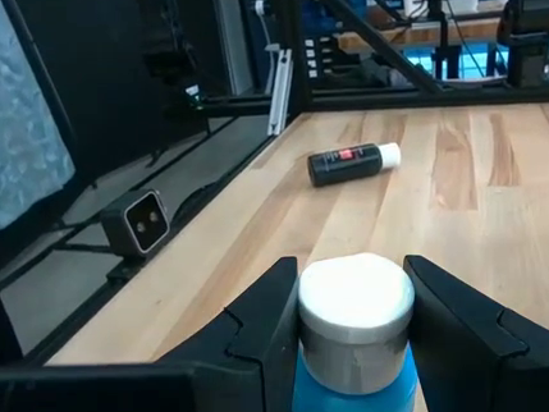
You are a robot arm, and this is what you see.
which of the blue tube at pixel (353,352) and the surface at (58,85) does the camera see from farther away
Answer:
the surface at (58,85)
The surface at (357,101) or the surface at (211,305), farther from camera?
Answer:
the surface at (357,101)
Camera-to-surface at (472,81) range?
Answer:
0.694 meters
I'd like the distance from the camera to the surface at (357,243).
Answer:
0.343 meters
